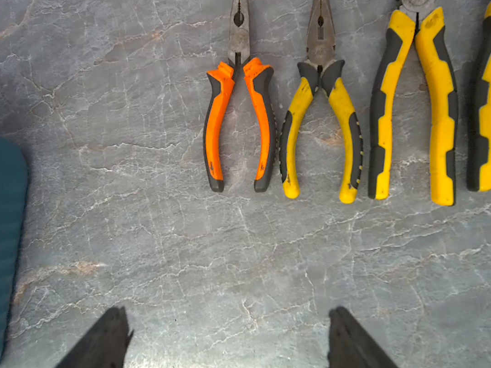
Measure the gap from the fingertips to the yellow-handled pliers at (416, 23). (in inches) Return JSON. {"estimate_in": 9.0}
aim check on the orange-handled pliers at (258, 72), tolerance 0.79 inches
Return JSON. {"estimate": false}
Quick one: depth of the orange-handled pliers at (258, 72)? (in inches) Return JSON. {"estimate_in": 9.2}
